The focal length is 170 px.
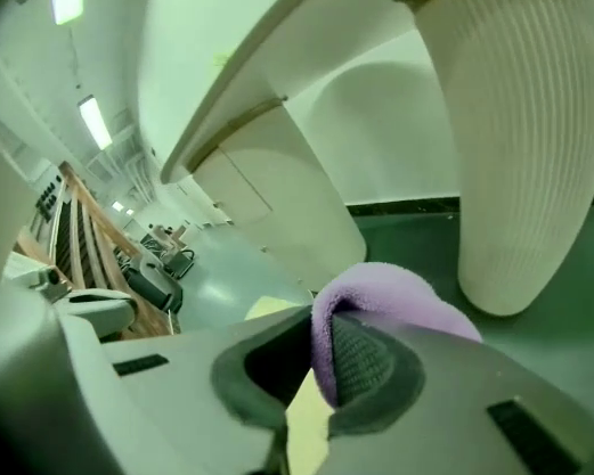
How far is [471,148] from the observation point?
16.5 centimetres

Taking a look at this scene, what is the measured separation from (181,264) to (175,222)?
3.149 m

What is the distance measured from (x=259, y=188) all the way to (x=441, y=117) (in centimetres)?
65.9

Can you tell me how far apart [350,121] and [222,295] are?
149.1 cm

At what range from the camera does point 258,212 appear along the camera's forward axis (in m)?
0.504

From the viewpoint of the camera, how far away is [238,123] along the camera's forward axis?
0.369 meters

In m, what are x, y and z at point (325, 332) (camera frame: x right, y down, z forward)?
(0.015, 0.056, 0.094)

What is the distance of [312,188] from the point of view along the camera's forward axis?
52.2cm

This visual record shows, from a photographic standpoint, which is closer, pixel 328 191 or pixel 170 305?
pixel 328 191

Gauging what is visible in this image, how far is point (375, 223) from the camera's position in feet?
2.885

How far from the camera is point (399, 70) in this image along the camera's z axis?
1.135 feet

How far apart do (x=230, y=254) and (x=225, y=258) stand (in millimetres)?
103

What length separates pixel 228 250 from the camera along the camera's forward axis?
1987mm

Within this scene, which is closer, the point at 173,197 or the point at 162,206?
the point at 173,197

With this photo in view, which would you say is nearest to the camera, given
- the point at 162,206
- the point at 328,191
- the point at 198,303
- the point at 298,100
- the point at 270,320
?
the point at 270,320

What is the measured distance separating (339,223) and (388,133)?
42.0cm

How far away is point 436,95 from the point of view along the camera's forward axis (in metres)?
0.338

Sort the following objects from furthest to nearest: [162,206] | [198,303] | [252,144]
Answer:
[162,206] > [198,303] > [252,144]

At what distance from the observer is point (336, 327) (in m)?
0.090

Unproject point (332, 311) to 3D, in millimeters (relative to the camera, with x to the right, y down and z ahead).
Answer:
(19, 43, 94)

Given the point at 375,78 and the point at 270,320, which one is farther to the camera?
the point at 375,78

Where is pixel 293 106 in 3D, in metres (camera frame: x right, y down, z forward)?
(-0.032, -0.608, 0.675)

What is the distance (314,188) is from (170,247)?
2.653 meters
